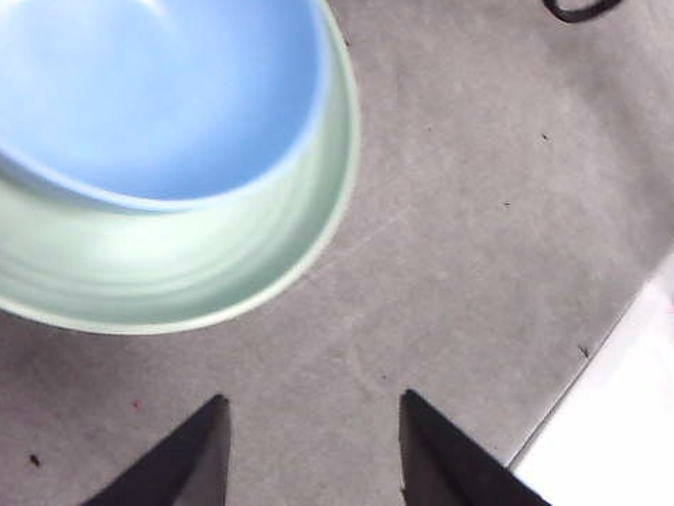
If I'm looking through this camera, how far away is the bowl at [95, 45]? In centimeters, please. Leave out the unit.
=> 25.0
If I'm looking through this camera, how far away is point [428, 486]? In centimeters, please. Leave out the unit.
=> 9.8
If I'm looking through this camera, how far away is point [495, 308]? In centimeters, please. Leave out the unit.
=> 39.7
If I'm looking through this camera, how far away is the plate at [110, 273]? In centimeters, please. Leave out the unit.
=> 22.1
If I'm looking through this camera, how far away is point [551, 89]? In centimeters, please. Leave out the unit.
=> 51.0
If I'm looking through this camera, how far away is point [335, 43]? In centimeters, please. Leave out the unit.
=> 29.7
